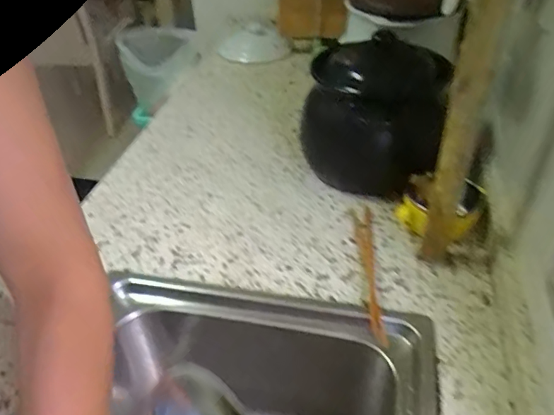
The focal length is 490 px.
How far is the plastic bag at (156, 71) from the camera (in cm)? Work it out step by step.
Endpoints: (141, 26), (141, 128)
Physical span ≈ 22.6 cm
Apparent span = 128 - 26 = 102 px
Distance = focal length · physical span / apparent span = 490 · 22.6 / 102 = 108.6 cm
